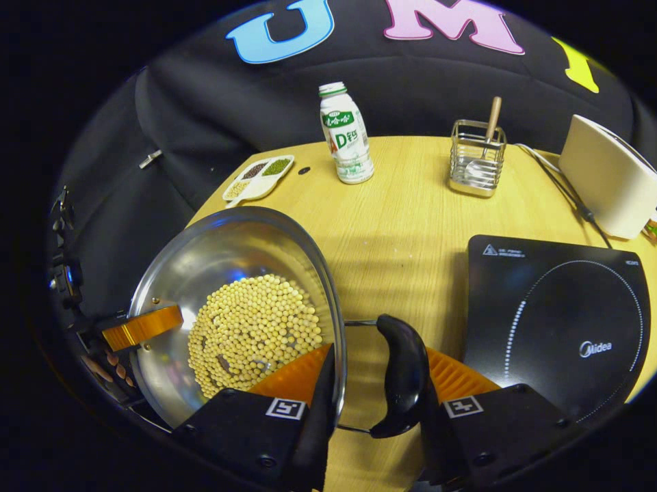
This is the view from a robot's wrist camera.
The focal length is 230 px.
In this picture, how far from the camera is the light wooden table near <397, 225>?
A) 1220mm
B) 286mm
C) 464mm
D) 752mm
-> B)
distance from camera to pixel <214, 329>?
A) 132mm
B) 205mm
-> B)
In this picture, how far from the camera is pixel <368, 314>?
A) 2066mm
B) 460mm
C) 217mm
D) 975mm
-> C)
Now determine: pixel <375, 214> or the pot near <227, 252>, which is farther from the camera?
A) the pot near <227, 252>
B) pixel <375, 214>
-> B)
Looking at this photo, is the green cap near <332, 89> farther from the camera than pixel <441, 311>?
A) No
B) Yes
-> B)
quick check: pixel <204, 354> or pixel <313, 155> closer to cam?
A) pixel <313, 155>
B) pixel <204, 354>
-> B)
Need depth of pixel <310, 372> from the camera.
A) 93mm
B) 164mm
-> A)
Distance, the light wooden table near <397, 225> to the green cap near <332, 89>?
A) 252mm
B) 461mm
-> A)
